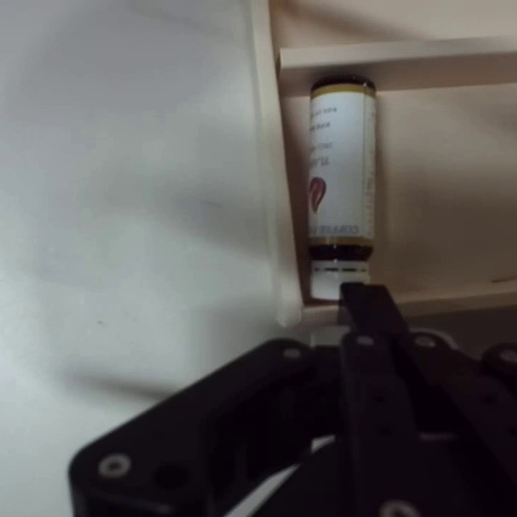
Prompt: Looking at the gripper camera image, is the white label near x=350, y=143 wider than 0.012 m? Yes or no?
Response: Yes.

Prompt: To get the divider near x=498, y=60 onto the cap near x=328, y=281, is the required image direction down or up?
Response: down

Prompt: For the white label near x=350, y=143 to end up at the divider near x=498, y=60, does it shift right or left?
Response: right

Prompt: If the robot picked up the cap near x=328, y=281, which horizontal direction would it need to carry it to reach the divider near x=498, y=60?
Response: right

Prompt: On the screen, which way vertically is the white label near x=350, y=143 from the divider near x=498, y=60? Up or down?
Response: down

